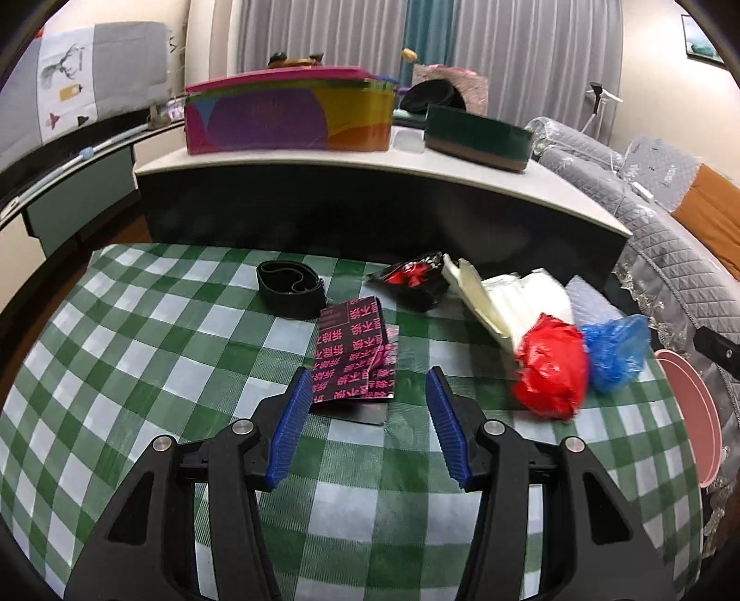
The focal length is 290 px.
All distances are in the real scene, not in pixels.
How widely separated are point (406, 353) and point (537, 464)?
13.9 centimetres

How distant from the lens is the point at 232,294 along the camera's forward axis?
0.227 m

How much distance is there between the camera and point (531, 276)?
0.237 m

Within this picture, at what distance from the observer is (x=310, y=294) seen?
0.205m

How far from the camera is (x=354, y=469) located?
0.135 m

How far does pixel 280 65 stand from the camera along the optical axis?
290 millimetres

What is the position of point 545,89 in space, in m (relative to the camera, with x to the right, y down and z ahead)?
(1.264, -1.525, 1.320)

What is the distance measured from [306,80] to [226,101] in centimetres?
9.0

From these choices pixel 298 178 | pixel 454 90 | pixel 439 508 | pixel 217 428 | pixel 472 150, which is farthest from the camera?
pixel 454 90

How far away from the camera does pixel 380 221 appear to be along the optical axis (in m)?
0.250

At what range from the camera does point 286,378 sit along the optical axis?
175 millimetres

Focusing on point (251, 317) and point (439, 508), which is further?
point (251, 317)

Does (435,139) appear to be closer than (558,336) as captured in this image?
No

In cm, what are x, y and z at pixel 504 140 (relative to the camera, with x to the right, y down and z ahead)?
(14.9, -18.0, 25.5)

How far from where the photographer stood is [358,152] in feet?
0.795

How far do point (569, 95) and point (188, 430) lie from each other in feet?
8.315

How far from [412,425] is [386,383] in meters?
0.032

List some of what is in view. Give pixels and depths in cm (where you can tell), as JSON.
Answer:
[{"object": "red crumpled bag", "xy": [553, 372], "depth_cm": 14.8}, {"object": "black-red packet", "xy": [414, 278], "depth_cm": 22.9}, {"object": "green checked table", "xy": [139, 352], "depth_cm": 16.8}, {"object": "low white-topped table", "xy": [370, 162], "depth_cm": 22.1}, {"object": "blue crumpled bag", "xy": [615, 347]}, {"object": "black band", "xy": [289, 287]}]
